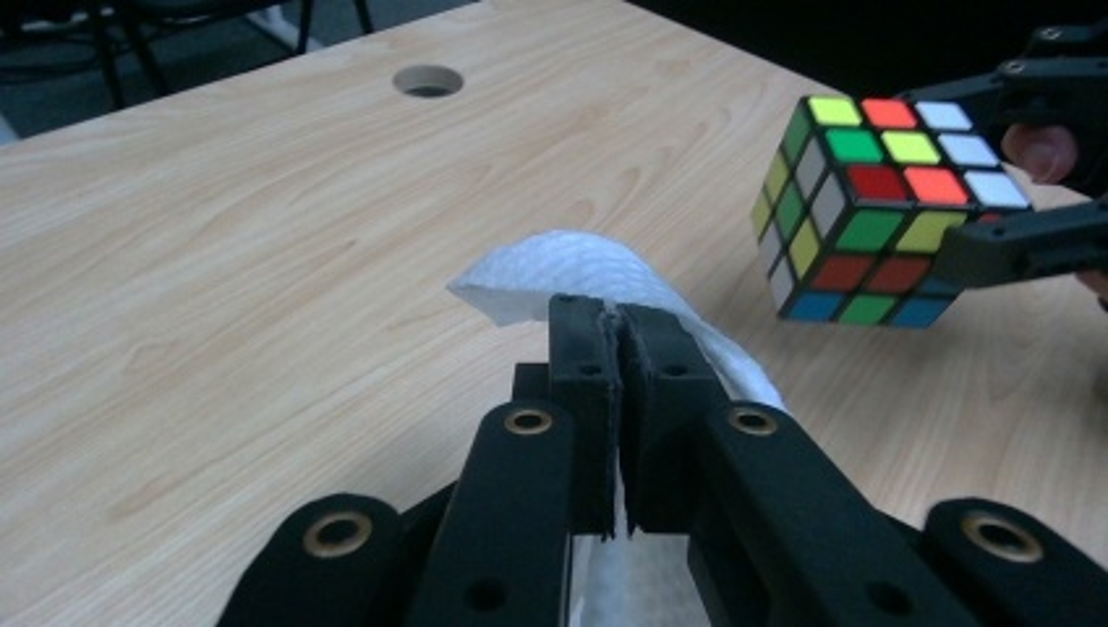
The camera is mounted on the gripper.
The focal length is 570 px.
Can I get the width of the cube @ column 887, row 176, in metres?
0.077 m.
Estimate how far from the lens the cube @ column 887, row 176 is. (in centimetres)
16.5 cm.
